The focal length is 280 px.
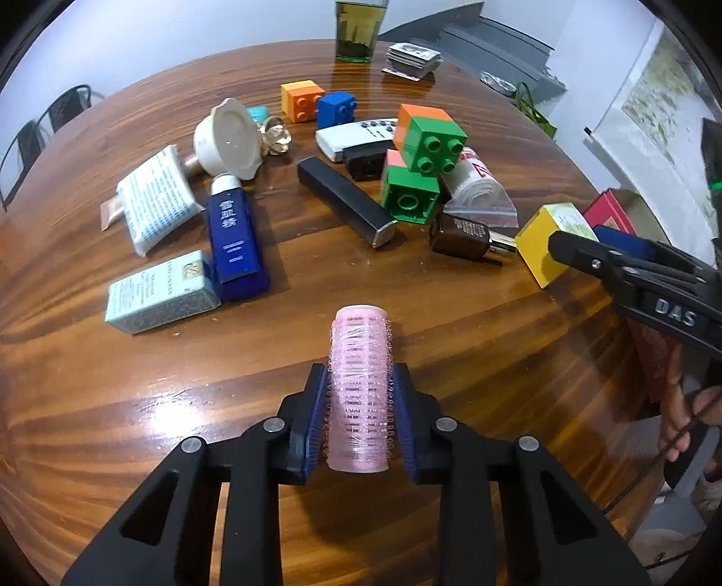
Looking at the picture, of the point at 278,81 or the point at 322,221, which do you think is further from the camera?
the point at 278,81

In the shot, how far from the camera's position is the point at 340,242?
6.50 inches

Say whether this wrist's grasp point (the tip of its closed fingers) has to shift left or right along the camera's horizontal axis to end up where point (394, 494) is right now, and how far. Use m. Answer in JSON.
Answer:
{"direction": "right", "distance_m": 0.019}

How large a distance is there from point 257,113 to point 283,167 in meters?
0.076

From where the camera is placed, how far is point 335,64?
12.55 inches

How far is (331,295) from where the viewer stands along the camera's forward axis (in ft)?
0.491

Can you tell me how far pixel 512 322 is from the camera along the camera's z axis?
0.513 feet

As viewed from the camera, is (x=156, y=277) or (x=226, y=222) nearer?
(x=156, y=277)

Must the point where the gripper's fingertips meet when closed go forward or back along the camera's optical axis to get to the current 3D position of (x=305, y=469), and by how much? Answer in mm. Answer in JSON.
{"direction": "back", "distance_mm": 65}

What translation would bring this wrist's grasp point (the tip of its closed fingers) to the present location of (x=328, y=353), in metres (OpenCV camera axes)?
(-0.014, -0.009, 0.006)

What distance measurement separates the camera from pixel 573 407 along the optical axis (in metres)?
0.136

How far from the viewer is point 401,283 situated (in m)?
0.158

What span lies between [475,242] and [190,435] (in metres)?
0.194

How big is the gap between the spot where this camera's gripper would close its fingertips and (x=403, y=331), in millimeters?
36

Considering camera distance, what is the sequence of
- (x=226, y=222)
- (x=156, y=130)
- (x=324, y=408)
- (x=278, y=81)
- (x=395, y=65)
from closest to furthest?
(x=324, y=408) → (x=226, y=222) → (x=156, y=130) → (x=278, y=81) → (x=395, y=65)

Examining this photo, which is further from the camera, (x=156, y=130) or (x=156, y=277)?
(x=156, y=130)

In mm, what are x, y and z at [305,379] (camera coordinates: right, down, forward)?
(-25, 38, 129)

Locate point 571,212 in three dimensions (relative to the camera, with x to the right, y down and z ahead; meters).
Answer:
(0.160, -0.066, 0.151)

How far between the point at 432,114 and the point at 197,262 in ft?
0.532

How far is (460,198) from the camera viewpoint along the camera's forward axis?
0.167 metres

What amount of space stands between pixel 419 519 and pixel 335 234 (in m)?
0.169

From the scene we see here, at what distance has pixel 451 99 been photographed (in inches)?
11.83

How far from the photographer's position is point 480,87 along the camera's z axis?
36.6cm

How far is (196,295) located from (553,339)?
0.722 ft

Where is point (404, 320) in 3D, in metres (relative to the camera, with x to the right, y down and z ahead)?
(0.027, 0.010, 0.149)

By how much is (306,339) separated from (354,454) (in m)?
0.063

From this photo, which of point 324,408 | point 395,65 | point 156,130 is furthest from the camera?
point 395,65
